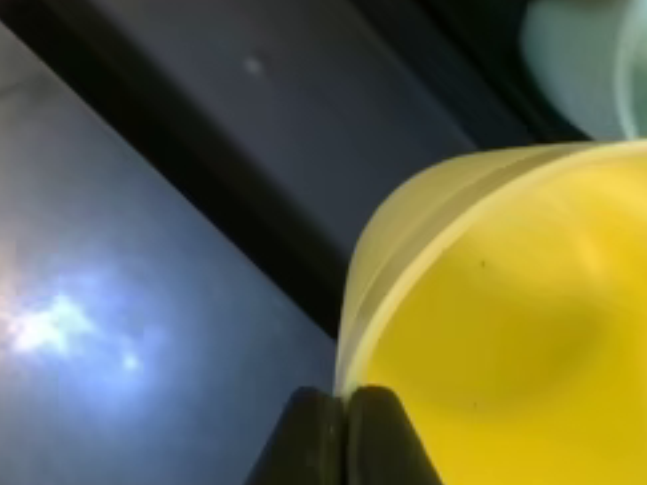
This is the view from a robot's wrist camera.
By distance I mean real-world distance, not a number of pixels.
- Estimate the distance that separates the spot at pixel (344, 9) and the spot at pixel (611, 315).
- Approximately 0.150m.
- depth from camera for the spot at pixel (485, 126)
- Roughly 0.298m.
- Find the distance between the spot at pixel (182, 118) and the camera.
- The camera is 0.274m from the spot at pixel (182, 118).
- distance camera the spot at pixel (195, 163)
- I'd estimate 0.279m.
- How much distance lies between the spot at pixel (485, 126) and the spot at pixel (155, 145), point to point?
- Just about 0.113m.
